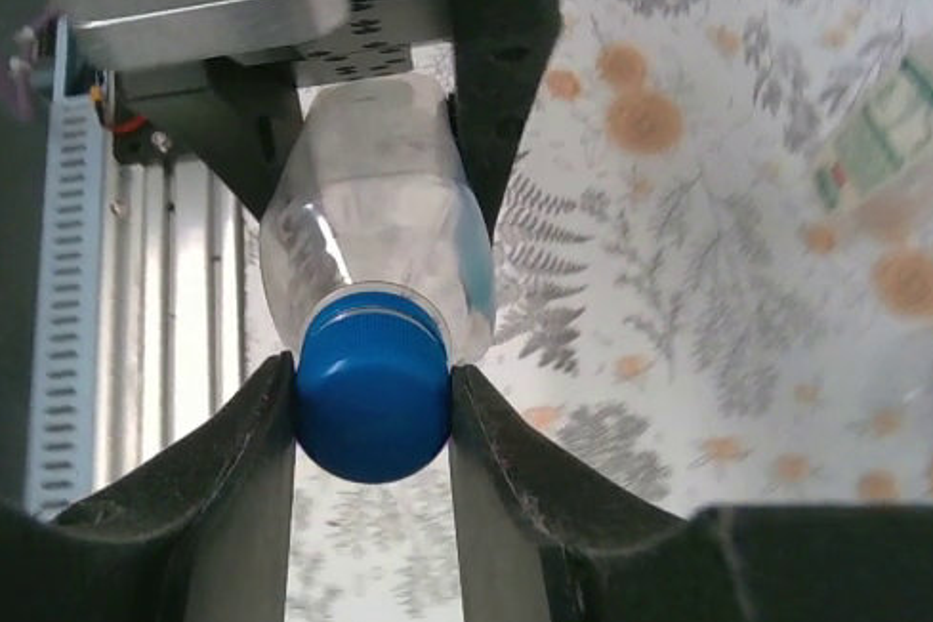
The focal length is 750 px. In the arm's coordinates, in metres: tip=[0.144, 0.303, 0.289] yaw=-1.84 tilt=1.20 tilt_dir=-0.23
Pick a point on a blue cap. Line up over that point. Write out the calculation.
Blue cap: at (374, 359)
Spot straight below the gripper: (376, 377)
Offset right in the image ≈ 0.002 m
Offset up in the image ≈ -0.001 m
Image right, in the arm's axes = (cos(yaw), sin(yaw)) = (cos(-1.84), sin(-1.84)) = (-0.266, -0.964)
Image up, in the arm's axes = (-sin(yaw), cos(yaw)) = (0.964, -0.266)
Move = offset right × image right + offset up × image up = 0.002 × (-0.266, -0.964) + (-0.001) × (0.964, -0.266) = (-0.001, -0.002) m
Goal = tip + move = (0.144, 0.303) + (-0.001, -0.002) = (0.143, 0.301) m
Length of the move = √((-0.001)² + (-0.002)²) = 0.002 m
Lined up to begin with (within 0.02 m)? 0.002 < 0.02, so yes
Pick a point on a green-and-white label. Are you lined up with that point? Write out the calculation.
Green-and-white label: at (909, 113)
Spot straight below the gripper: (376, 377)
Offset right in the image ≈ 0.224 m
Offset up in the image ≈ 0.154 m
Image right, in the arm's axes = (cos(yaw), sin(yaw)) = (cos(-1.84), sin(-1.84)) = (-0.266, -0.964)
Image up, in the arm's axes = (-sin(yaw), cos(yaw)) = (0.964, -0.266)
Move = offset right × image right + offset up × image up = 0.224 × (-0.266, -0.964) + 0.154 × (0.964, -0.266) = (0.089, -0.257) m
Goal = tip + move = (0.144, 0.303) + (0.089, -0.257) = (0.233, 0.046) m
Length of the move = √(0.089² + (-0.257)²) = 0.272 m
Lined up (within 0.02 m)? 0.272 ≥ 0.02, so no
